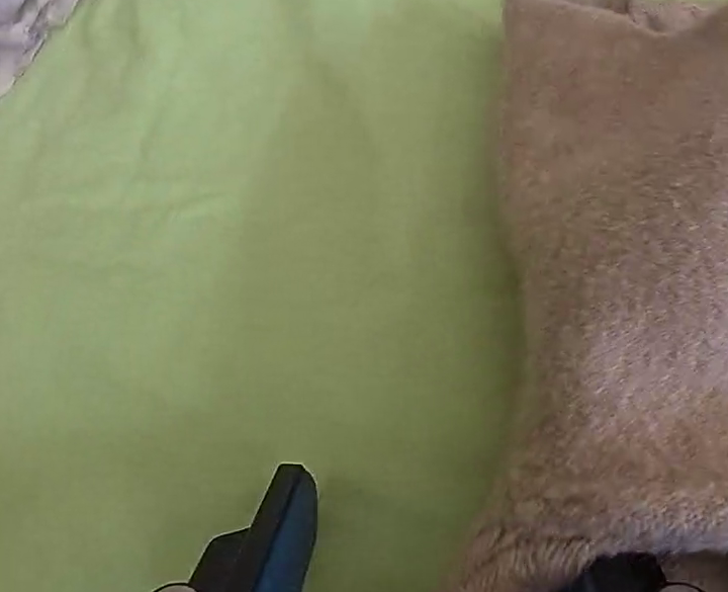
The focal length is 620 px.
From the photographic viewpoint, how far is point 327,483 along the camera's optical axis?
13.0 centimetres

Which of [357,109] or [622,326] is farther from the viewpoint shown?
[357,109]

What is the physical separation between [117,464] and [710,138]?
15.7 centimetres

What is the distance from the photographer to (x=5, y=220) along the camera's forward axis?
20.0 centimetres

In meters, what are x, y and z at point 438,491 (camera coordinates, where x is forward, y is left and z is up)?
(0.126, -0.015, -0.041)

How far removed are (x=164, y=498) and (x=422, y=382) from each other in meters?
0.07

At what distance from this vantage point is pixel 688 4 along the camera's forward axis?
201mm

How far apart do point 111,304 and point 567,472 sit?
0.13 metres

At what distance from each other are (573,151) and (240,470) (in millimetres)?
112

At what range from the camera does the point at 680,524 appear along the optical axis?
0.08 meters

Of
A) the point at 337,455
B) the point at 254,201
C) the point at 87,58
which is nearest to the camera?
the point at 337,455

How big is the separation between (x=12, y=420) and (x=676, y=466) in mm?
159

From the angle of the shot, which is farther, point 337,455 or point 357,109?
point 357,109

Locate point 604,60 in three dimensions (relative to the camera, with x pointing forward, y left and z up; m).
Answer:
(0.172, -0.072, 0.073)

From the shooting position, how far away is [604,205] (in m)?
0.13

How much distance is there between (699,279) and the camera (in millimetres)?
107

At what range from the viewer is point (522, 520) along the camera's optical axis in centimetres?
9.1

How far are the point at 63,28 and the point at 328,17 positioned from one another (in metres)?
0.15

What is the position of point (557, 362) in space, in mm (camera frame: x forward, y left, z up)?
(110, -35, -12)

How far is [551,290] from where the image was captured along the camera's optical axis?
0.12 meters

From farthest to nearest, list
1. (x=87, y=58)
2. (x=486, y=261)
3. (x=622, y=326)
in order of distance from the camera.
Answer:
(x=87, y=58) → (x=486, y=261) → (x=622, y=326)

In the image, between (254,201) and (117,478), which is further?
(254,201)

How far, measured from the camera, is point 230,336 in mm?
157
